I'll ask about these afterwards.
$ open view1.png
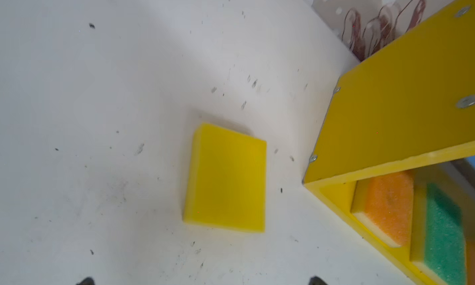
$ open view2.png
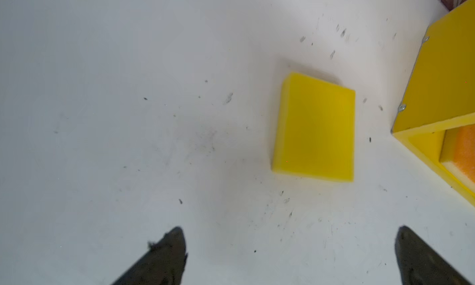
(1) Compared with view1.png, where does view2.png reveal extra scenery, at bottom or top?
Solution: bottom
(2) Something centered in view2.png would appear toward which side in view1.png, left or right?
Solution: left
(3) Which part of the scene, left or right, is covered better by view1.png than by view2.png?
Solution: right
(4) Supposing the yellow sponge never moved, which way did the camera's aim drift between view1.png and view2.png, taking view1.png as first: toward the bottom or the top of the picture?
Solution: the bottom
